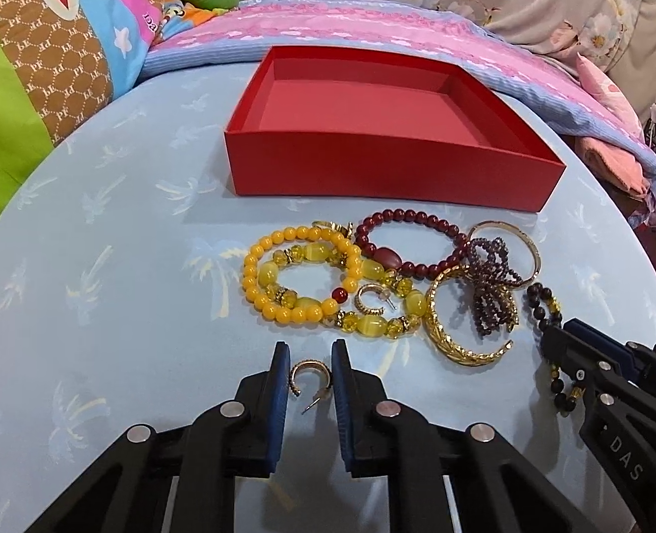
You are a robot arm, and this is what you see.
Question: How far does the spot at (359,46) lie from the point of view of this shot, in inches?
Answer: 15.5 inches.

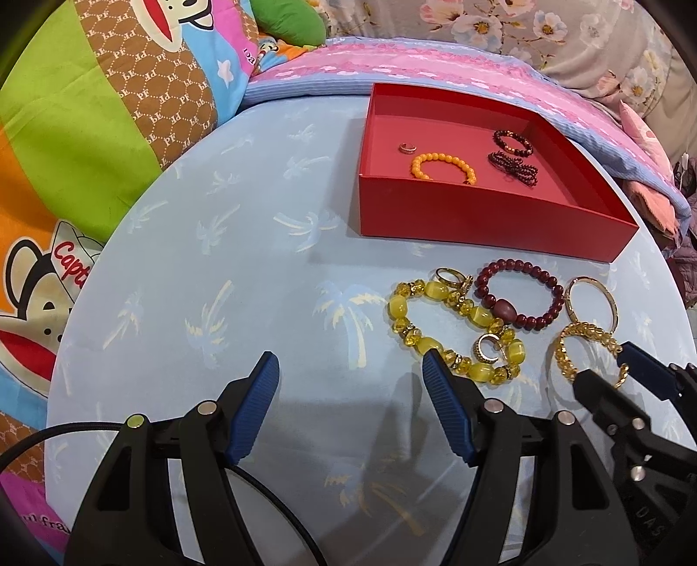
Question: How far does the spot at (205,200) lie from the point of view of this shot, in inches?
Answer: 8.6 inches.

